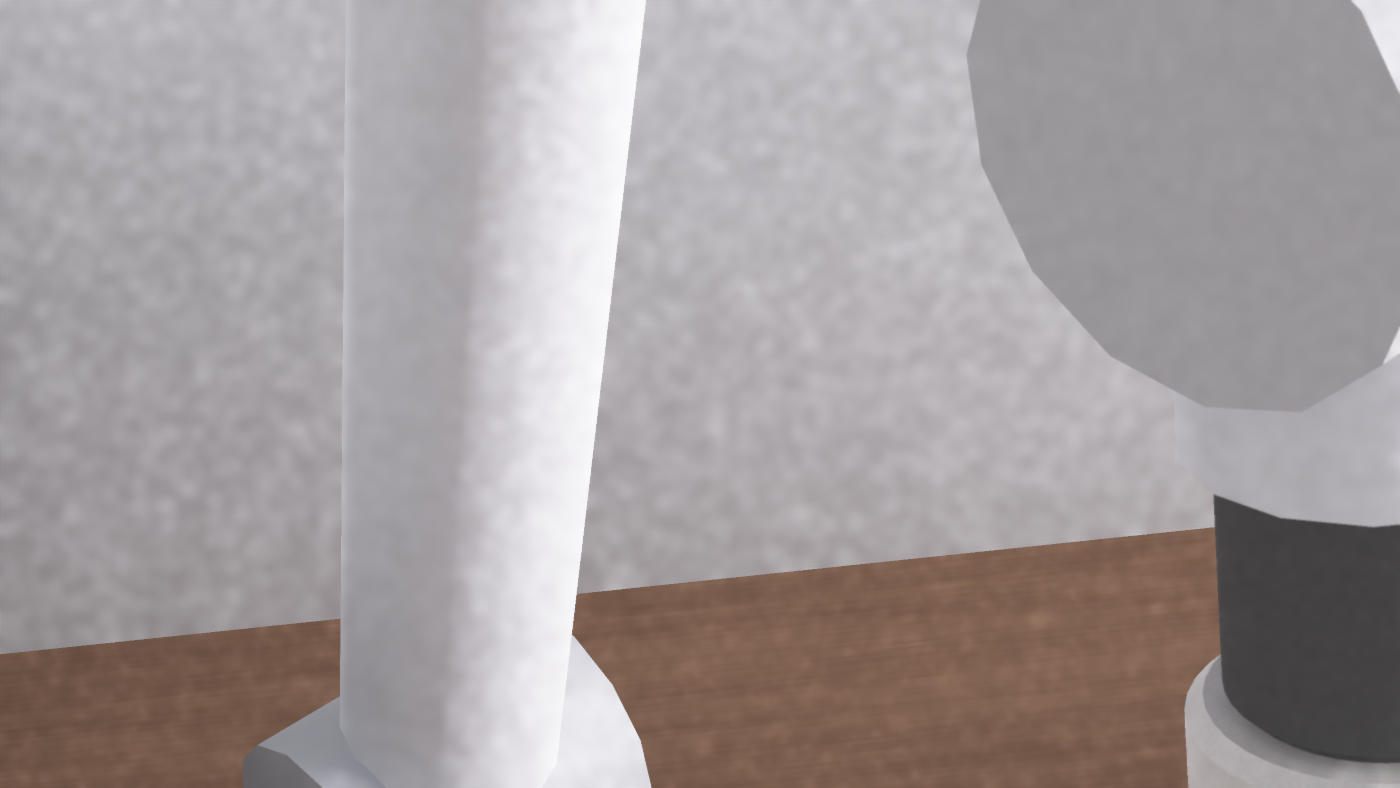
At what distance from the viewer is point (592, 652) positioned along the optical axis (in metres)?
1.084

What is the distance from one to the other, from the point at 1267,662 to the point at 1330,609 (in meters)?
0.019

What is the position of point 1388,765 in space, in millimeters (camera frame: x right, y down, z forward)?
(118, 64, 416)

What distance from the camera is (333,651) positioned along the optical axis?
1088 mm

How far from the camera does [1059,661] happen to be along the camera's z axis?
1.072 meters

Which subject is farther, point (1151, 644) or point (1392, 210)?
point (1151, 644)

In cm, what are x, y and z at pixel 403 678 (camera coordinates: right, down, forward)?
(-8.2, 7.9, 67.1)

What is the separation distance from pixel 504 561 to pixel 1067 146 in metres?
0.284

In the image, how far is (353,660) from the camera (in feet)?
2.254

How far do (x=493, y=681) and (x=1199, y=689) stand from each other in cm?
27.0

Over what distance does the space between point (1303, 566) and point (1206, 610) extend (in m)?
0.707

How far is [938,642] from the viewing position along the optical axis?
1084 millimetres

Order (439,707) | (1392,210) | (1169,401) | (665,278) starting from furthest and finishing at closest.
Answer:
(1169,401) > (665,278) > (439,707) > (1392,210)

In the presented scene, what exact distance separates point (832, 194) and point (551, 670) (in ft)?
1.201

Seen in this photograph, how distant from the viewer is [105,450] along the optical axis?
1.032 metres

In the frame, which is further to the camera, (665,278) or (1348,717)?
(665,278)

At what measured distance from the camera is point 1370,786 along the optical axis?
41.1 cm

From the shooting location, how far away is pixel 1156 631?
3.564 ft

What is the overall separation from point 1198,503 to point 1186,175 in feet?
2.574

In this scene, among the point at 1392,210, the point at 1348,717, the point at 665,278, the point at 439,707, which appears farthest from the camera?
the point at 665,278

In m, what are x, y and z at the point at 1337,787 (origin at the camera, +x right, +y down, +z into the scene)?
(0.109, 0.067, 0.413)

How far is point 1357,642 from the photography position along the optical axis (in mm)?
406

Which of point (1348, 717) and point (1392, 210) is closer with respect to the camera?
point (1392, 210)
